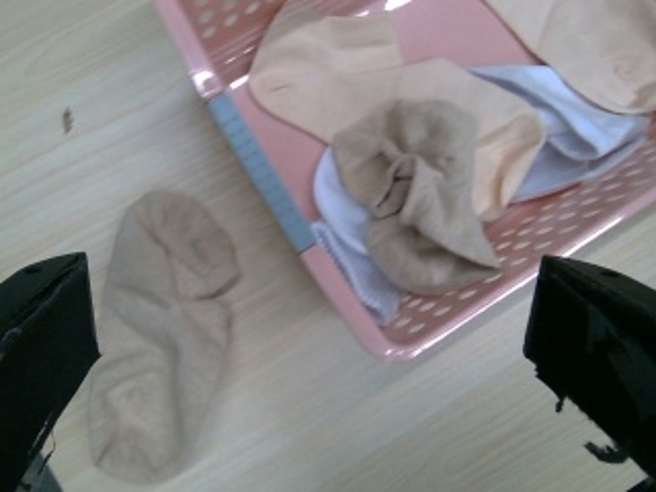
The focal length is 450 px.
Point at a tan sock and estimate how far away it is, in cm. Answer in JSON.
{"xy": [404, 150], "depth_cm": 24.9}
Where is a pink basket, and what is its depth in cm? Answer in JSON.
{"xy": [548, 226], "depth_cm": 23.6}
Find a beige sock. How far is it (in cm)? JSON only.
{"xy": [607, 42], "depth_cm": 28.9}
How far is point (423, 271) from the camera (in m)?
0.23
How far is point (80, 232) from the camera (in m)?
0.28
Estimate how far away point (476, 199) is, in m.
0.26
